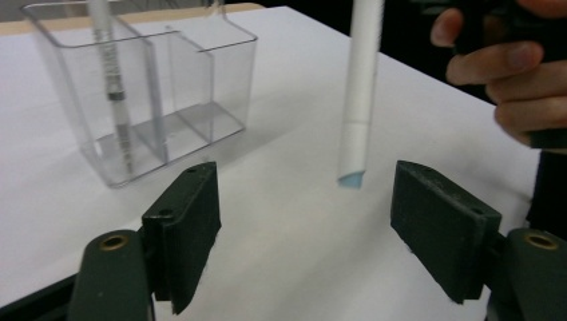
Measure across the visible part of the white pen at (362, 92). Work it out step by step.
Physical span: about 1.3 cm
Edges: (346, 91), (374, 94)
Apparent span = sqrt((374 - 346)^2 + (94 - 91)^2) = 28 px
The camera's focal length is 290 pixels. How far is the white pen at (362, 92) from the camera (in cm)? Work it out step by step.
Depth = focal length * physical span / apparent span = 290 * 1.3 / 28 = 13.5 cm
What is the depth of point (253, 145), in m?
0.264
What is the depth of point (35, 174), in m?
0.201
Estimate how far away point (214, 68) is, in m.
0.204
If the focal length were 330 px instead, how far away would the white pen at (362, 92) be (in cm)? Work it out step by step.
Depth = focal length * physical span / apparent span = 330 * 1.3 / 28 = 15.3 cm
